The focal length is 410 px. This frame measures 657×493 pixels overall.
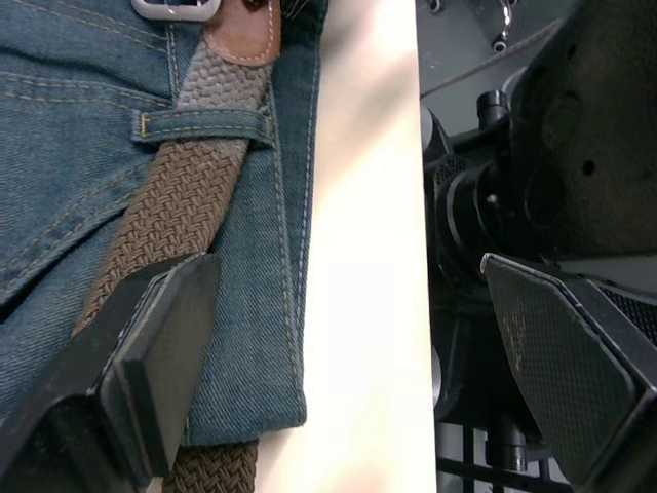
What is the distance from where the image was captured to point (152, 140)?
0.405 feet

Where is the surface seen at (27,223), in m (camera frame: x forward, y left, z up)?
(0.109, 0.081, 0.006)

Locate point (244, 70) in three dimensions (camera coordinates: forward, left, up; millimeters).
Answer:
(140, 28, 61)

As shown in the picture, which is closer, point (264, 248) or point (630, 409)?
point (630, 409)

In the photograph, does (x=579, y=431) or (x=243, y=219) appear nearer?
(x=579, y=431)

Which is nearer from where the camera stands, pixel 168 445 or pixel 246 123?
pixel 168 445

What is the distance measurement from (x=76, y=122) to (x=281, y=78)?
0.08 m

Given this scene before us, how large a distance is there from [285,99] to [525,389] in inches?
5.02

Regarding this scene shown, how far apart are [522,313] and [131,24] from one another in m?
0.15

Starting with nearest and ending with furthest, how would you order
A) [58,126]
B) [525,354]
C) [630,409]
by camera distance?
1. [630,409]
2. [525,354]
3. [58,126]

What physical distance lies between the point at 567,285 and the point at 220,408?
0.08 meters

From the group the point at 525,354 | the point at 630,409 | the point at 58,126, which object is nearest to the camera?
the point at 630,409

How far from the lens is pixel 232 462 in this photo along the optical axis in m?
0.10

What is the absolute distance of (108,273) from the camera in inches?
3.83

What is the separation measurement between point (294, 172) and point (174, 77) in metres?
0.05

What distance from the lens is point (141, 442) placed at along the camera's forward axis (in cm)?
6.3

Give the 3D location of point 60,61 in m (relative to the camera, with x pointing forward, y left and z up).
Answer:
(0.123, 0.082, 0.056)

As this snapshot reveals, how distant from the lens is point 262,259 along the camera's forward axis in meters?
0.12

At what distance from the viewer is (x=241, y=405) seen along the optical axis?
0.326 ft

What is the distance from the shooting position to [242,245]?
0.12m

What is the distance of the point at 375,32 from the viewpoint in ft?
0.77

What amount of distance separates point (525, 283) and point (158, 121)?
0.11 metres

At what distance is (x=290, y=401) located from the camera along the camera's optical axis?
0.10m
